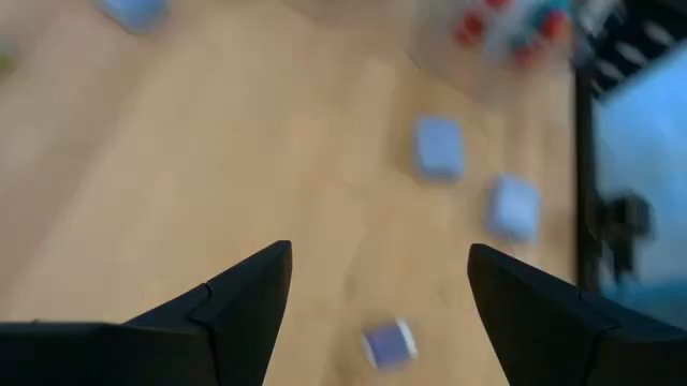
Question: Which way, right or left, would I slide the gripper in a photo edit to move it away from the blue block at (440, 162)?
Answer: left

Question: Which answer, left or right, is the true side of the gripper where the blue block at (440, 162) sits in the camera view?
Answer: right

